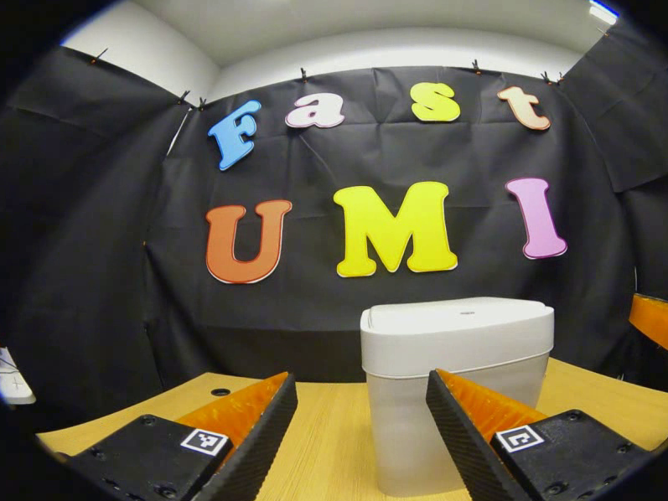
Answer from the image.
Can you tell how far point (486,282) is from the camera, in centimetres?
64 cm.

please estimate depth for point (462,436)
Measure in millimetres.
72 mm.

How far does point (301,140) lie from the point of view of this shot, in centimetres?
85 cm.

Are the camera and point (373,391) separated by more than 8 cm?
Yes.

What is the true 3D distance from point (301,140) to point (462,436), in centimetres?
95 cm.

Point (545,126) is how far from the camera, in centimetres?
65 cm.

